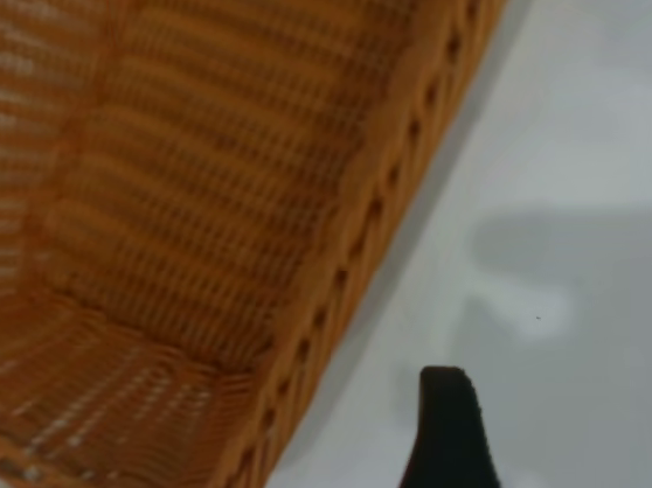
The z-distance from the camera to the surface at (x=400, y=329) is twelve inches.
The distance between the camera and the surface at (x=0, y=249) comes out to thirteen inches.
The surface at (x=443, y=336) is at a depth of twelve inches.
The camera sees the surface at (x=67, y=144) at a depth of thirteen inches.
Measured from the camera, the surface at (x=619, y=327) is eleven inches away.
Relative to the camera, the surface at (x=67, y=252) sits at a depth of thirteen inches.
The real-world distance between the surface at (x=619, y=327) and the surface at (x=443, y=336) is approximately three inches.
